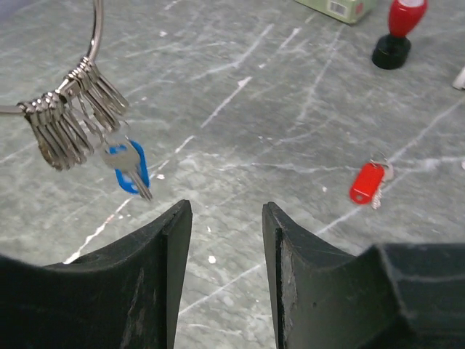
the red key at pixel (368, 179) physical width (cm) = 2
